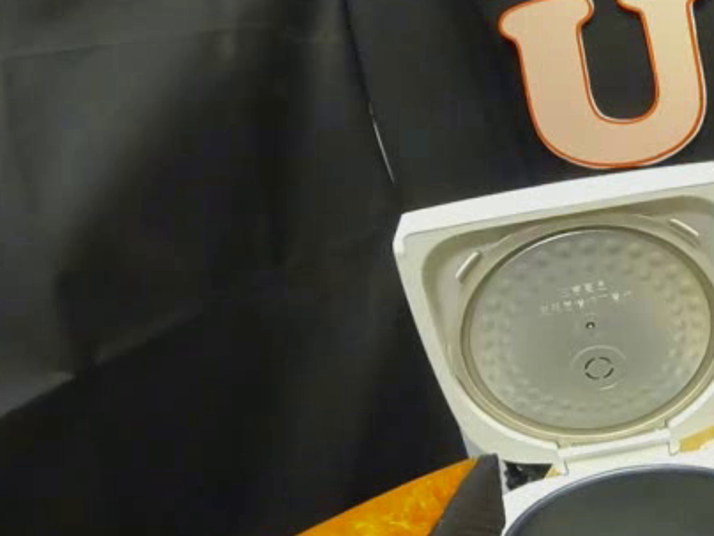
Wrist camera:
Question: Work out how much farther point x=499, y=384 lies from the camera than point x=465, y=529 does.
A. 892 millimeters B. 493 millimeters C. 1613 millimeters D. 273 millimeters
Answer: D

Question: Point x=320, y=335 is how far from the camera?
A. 426 millimeters B. 211 millimeters C. 863 millimeters D. 104 millimeters
Answer: C

Question: Tell me how far into the scene point x=538, y=379 sits, measured from the camera.
A. 154 millimeters B. 385 millimeters C. 243 millimeters
Answer: B

Question: From the camera's point of view, is point x=663, y=535 or point x=172, y=181 farther away?
A. point x=663, y=535 B. point x=172, y=181
Answer: B

Question: What's the depth of point x=668, y=522 in this frame?
A. 655 millimeters B. 365 millimeters C. 1178 millimeters
Answer: B

Question: How far is it from point x=499, y=384 over to point x=465, y=529?
A. 583 millimeters B. 139 millimeters C. 285 millimeters D. 1192 millimeters
Answer: C

